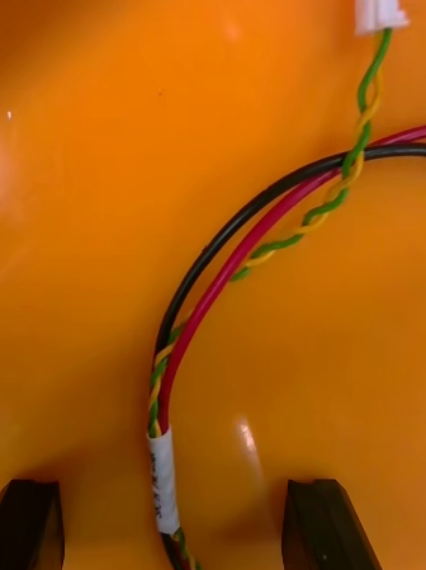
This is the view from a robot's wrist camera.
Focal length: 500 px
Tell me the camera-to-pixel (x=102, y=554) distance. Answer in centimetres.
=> 10.8 cm
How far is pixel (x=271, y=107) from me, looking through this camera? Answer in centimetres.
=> 7.3 cm
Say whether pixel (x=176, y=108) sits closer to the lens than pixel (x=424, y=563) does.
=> yep
